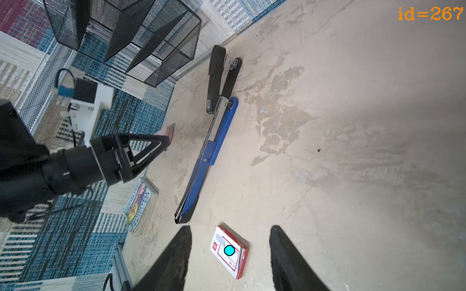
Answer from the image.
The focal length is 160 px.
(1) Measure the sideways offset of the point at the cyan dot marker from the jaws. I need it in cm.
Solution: 0.1 to the right
